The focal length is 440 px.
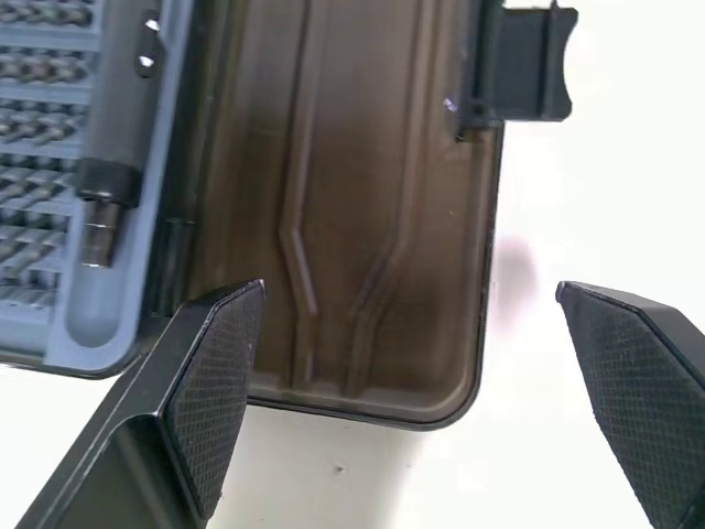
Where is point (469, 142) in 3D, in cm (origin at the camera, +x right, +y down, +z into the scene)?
(3.5, -3.5, 12.5)

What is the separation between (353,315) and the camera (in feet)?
0.386

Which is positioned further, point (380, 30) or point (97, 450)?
point (380, 30)

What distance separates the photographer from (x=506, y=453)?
0.112 meters

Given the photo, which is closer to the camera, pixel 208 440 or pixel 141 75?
pixel 208 440

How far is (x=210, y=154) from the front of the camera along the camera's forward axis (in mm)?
131

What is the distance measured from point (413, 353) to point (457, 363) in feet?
0.040

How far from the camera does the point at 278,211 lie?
0.406 ft

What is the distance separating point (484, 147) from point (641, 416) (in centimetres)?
7.9

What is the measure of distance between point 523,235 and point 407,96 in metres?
0.053

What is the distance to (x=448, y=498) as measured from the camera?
11.5cm

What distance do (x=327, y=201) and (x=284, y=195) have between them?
0.013 metres

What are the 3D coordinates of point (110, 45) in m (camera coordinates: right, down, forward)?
(-0.069, -0.064, 0.126)

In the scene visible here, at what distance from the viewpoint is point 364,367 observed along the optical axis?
12.1 centimetres

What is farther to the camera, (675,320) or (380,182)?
(380,182)

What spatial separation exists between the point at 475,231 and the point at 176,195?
87mm

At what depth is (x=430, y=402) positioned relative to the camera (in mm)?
118

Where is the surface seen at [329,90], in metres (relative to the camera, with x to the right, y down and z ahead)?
(-0.005, -0.053, 0.132)

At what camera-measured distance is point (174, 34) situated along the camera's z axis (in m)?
0.127

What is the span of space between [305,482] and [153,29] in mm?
137

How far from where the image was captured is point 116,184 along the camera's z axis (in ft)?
0.380
